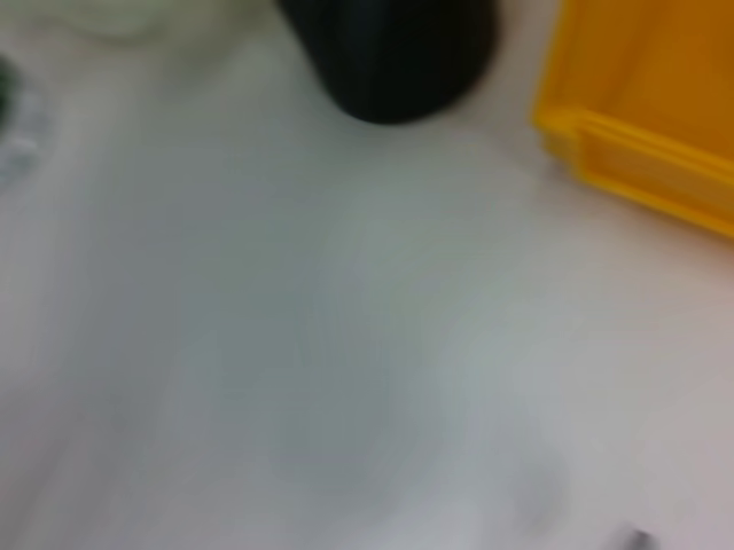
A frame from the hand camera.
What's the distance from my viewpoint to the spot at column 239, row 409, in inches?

10.7

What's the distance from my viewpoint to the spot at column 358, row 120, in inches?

11.6

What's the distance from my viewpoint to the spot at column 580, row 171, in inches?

9.3

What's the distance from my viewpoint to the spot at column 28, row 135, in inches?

12.2

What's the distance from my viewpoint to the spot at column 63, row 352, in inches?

11.7

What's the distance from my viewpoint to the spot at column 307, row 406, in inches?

10.5

